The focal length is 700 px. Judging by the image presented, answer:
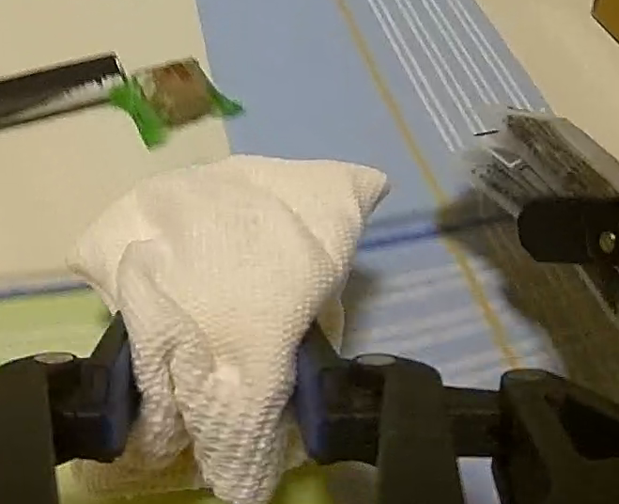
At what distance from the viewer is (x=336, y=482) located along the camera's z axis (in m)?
0.190

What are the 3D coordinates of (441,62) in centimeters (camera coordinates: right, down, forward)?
(6.3, -8.6, 31.3)

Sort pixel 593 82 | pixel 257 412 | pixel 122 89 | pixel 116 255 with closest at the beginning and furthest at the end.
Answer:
pixel 257 412 < pixel 116 255 < pixel 122 89 < pixel 593 82

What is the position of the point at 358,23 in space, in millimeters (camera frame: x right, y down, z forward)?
(25, -108, 323)

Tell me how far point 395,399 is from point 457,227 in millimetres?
167

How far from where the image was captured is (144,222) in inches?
6.02

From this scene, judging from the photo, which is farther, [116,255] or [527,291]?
[527,291]

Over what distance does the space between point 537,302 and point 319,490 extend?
104mm

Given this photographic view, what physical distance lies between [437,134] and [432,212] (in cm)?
4.2

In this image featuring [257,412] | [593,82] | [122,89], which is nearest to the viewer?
[257,412]

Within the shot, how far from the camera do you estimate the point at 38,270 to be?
21.8cm

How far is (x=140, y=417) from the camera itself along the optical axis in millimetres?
130

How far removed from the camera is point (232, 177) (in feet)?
0.541

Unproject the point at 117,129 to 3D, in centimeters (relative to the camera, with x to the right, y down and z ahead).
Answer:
(-7.3, -4.7, 26.0)

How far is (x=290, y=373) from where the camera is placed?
0.437ft

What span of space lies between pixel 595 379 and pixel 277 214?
0.136 metres

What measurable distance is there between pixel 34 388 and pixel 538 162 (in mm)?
167

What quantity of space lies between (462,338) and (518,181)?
54 millimetres

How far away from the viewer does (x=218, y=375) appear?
0.133m

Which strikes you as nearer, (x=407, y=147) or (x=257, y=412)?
(x=257, y=412)

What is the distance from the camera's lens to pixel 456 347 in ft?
0.736

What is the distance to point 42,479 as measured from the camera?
71 millimetres

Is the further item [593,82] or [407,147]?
[593,82]
